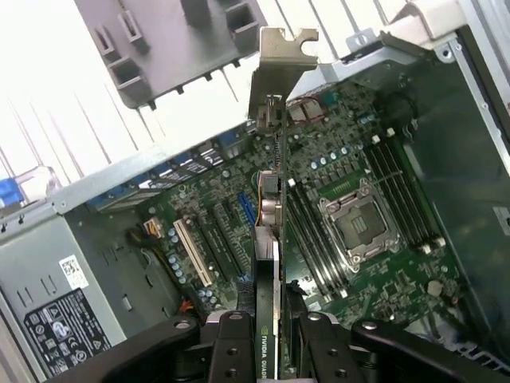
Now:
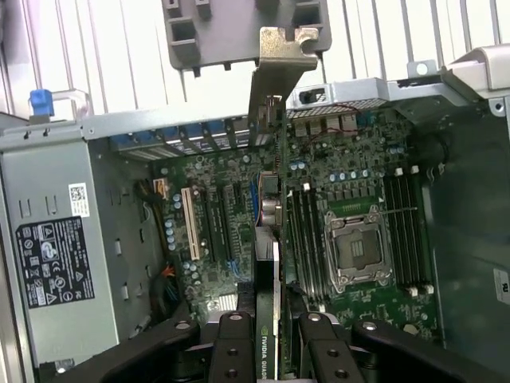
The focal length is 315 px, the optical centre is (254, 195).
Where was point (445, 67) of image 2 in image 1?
[382, 31]
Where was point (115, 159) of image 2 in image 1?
[98, 220]
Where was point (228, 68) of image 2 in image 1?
[181, 91]
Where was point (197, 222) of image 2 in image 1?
[198, 248]
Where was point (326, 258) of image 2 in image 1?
[332, 244]
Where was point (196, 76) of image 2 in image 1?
[153, 109]
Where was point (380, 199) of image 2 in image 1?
[367, 171]
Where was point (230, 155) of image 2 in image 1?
[210, 175]
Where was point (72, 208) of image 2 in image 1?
[69, 283]
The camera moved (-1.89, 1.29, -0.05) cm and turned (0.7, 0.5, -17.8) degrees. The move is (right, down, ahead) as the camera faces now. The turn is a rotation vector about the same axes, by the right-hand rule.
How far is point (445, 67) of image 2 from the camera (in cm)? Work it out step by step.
Same point in image 1: (382, 31)
Lens distortion: small
Without the rotation = (382, 31) rotated by (-0.7, -0.5, 17.8) degrees = (421, 82)
Disparity in x = 421 − 445 = -24 px
Pixels from centre = 421 − 254 = 167 px
Depth = (focal length × move right − pixels from centre × move ahead) ÷ disparity = (315 × (-1.89) − 167 × (-0.05)) ÷ (-24) = (-595.35 − (-8.35)) ÷ (-24) = -587 ÷ (-24) = 24.5 cm
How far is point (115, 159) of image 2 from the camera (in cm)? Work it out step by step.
Same point in image 1: (98, 220)
Lens distortion: small
Without the rotation = (98, 220) rotated by (-0.7, -0.5, 17.8) degrees = (94, 174)
Disparity in x = 94 − 115 = -21 px
Pixels from centre = 94 − 254 = -160 px
Depth = (focal length × move right − pixels from centre × move ahead) ÷ disparity = (315 × (-1.89) − (-160) × (-0.05)) ÷ (-21) = (-595.35 − 8) ÷ (-21) = -603.35 ÷ (-21) = 28.7 cm
